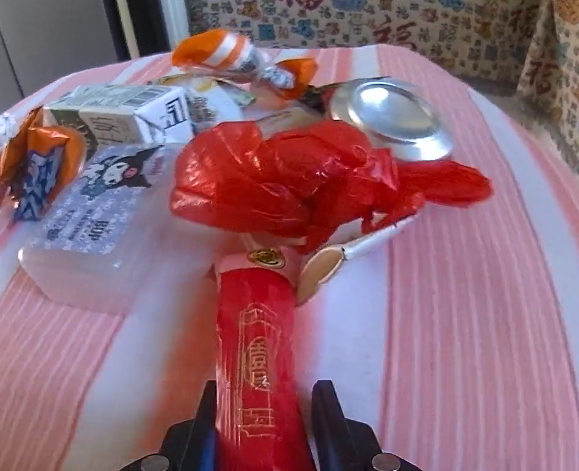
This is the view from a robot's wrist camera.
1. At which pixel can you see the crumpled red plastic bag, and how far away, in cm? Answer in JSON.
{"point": [288, 180], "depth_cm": 14}
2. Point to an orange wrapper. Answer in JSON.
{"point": [221, 52]}
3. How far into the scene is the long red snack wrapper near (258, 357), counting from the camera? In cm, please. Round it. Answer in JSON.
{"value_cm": 11}
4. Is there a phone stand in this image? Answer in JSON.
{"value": false}
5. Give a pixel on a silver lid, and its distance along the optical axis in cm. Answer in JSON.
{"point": [392, 119], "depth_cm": 18}
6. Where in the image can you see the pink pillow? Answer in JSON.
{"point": null}
